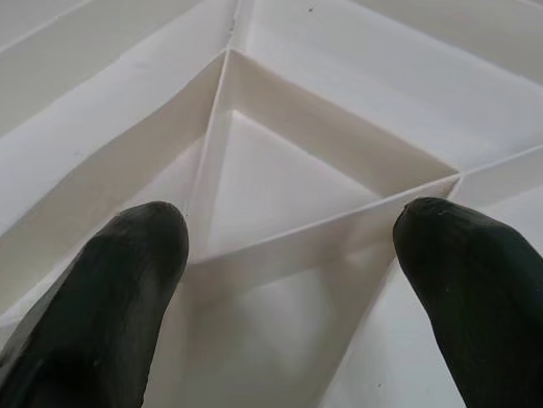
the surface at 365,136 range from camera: 0.155m.
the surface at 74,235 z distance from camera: 0.135m.
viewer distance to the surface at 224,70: 0.171m.
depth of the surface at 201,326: 0.129m.
